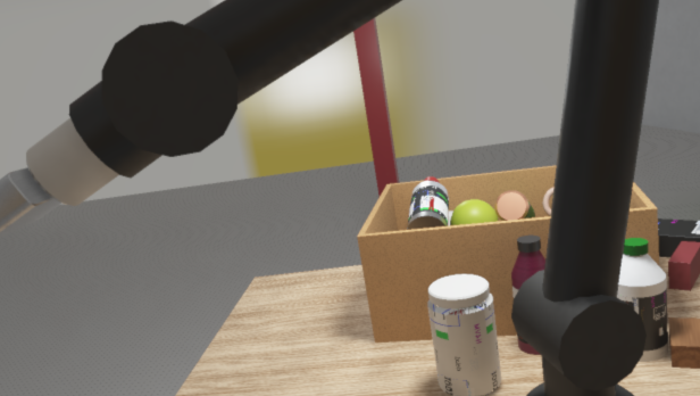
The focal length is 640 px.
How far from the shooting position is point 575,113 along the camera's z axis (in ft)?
1.919

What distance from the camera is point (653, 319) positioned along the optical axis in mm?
771

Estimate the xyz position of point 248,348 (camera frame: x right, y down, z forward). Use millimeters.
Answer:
(-161, 239, 1004)

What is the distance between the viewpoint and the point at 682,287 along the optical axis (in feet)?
3.127

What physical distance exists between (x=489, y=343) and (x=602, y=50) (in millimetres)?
364

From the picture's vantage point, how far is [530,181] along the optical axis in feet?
3.711

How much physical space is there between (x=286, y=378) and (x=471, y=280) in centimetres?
30.5

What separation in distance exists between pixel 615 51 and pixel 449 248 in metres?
0.397

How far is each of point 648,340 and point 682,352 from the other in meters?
0.039

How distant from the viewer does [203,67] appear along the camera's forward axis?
44.4 centimetres

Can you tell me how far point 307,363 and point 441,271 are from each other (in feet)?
0.781

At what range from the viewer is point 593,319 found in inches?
23.18

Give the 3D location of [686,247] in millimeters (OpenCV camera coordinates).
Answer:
(529, 78, 994)

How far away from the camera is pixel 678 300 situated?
92.4 centimetres

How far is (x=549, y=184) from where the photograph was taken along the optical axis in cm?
112.6

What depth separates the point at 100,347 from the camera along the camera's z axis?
8.635ft

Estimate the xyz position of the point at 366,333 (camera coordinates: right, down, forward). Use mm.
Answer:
(26, 212, 986)
